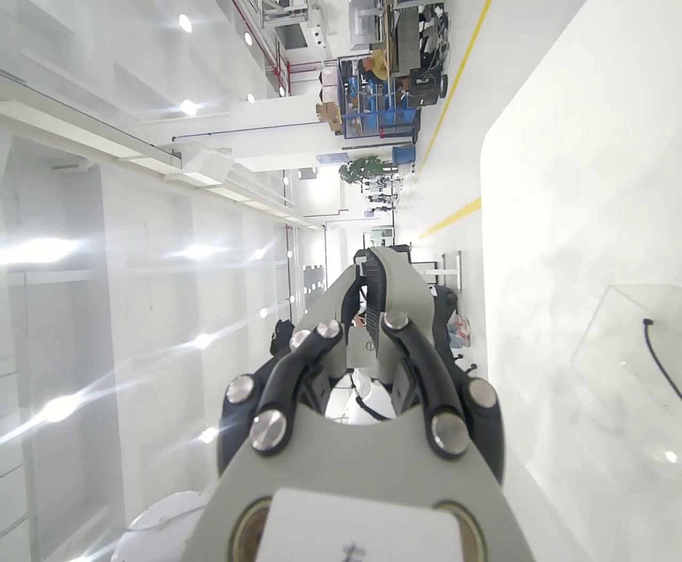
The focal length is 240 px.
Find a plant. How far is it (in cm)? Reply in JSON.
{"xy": [365, 168], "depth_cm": 581.1}
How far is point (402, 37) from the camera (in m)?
3.206
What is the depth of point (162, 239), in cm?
425.7
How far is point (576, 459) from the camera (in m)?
0.266
